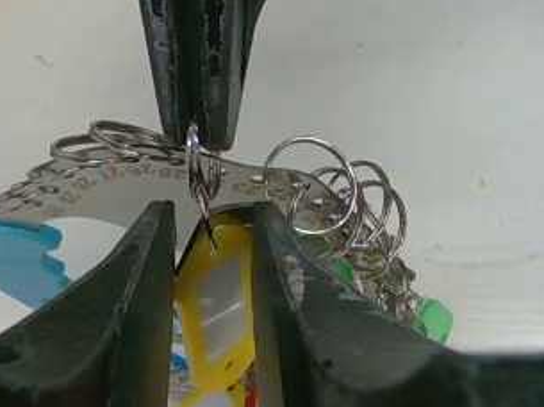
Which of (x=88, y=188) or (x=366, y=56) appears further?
(x=366, y=56)

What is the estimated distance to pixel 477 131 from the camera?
1.168 feet

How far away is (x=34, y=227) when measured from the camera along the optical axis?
168 millimetres

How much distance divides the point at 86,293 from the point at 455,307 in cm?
25.3

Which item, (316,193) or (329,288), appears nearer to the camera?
(329,288)

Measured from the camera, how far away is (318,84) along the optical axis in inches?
15.13

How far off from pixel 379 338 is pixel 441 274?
257 millimetres

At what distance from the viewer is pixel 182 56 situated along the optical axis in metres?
0.12

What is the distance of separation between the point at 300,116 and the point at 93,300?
0.966ft

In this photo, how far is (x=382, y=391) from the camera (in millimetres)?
44

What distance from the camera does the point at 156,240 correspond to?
11.8 cm

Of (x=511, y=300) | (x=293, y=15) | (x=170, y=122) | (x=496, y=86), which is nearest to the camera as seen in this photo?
(x=170, y=122)

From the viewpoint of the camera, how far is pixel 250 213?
14.2 centimetres

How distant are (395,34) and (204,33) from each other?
11.51 inches

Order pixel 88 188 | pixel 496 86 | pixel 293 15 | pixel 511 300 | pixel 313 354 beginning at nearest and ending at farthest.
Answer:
pixel 313 354, pixel 88 188, pixel 511 300, pixel 496 86, pixel 293 15

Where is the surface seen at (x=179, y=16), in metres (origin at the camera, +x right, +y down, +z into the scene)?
(-0.016, -0.032, 0.116)

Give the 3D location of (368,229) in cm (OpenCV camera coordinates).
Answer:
(2.3, 0.6, 17.3)

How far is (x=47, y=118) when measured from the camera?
408 millimetres

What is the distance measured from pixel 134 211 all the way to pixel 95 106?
0.26 meters

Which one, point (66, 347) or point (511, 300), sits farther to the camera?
point (511, 300)

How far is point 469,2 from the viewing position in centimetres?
39.0

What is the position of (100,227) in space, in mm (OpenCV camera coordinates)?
(-91, 12, 369)

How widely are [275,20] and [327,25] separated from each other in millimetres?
31
